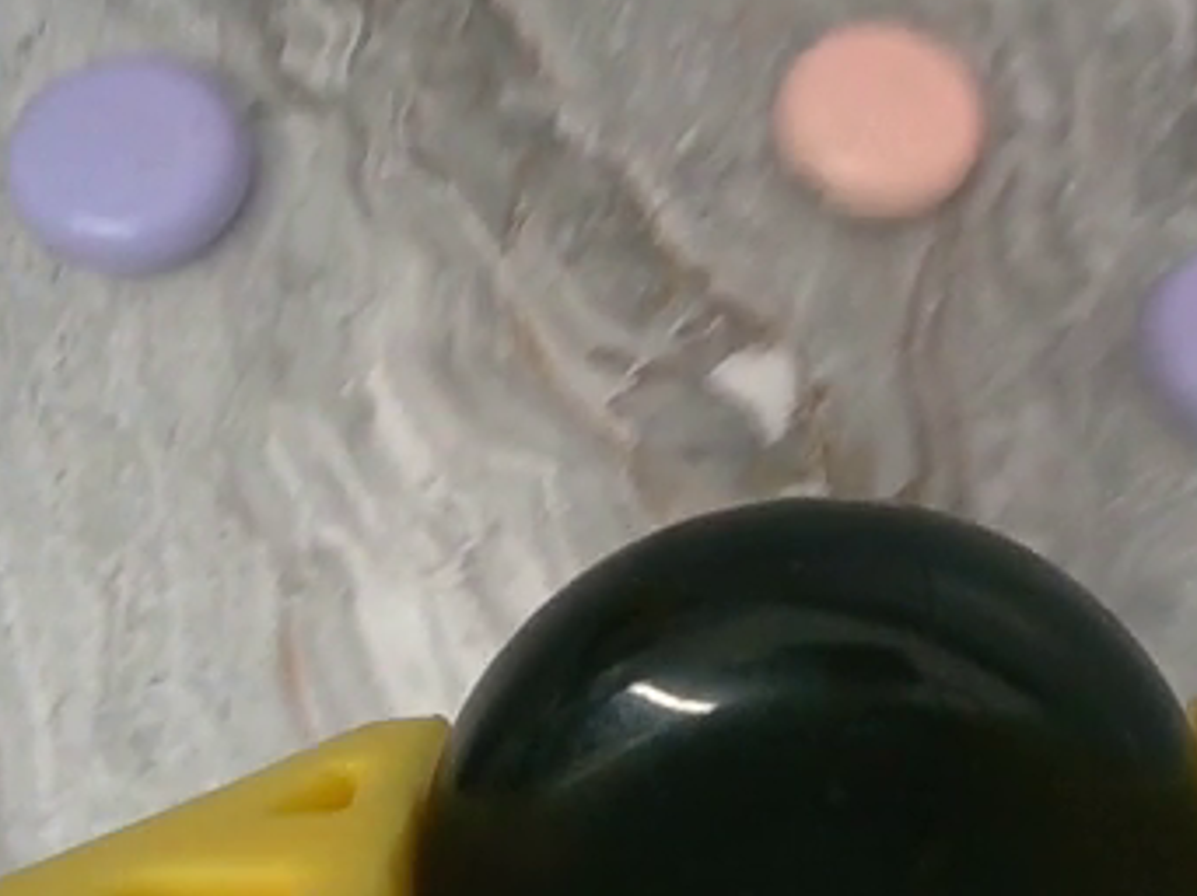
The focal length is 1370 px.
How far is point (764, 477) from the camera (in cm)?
29.8
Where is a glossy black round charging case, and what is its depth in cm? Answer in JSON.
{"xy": [824, 799], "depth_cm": 7.2}
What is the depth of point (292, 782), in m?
0.081
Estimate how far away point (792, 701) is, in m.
0.072
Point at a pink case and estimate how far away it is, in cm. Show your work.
Location: (883, 117)
Endpoints: (789, 74), (974, 167)
Apparent size = √((974 − 789)² + (167 − 74)²) = 207 px
True size ≈ 4.8 cm
Depth = focal length × true size / apparent size = 1370 × 4.8 / 207 = 31.8 cm
